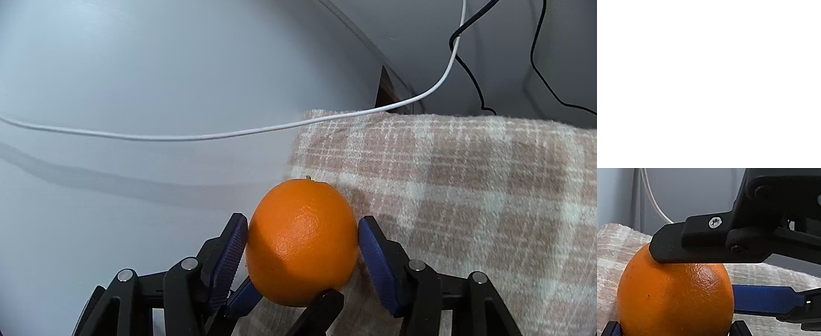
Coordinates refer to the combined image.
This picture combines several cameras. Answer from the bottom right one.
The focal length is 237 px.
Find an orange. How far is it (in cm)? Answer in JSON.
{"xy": [676, 309], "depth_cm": 10.0}
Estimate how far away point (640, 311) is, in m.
0.104
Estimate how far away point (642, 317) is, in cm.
10.3
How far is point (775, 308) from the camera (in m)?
0.130
